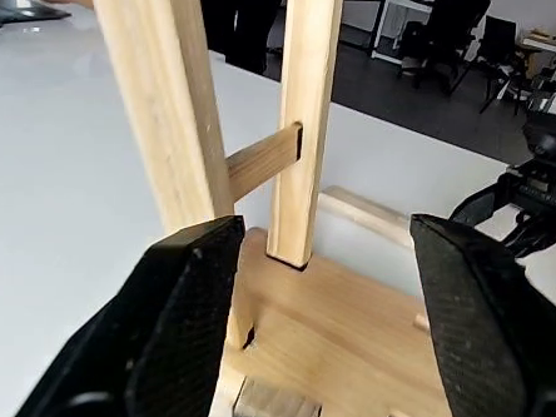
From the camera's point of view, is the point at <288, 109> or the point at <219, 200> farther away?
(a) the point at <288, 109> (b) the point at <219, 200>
a
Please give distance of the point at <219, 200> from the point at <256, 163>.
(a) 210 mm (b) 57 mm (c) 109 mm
b
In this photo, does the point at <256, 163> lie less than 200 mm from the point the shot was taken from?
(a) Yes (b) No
b
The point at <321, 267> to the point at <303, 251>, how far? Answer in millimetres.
32 mm.
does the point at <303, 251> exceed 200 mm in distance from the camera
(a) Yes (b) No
a
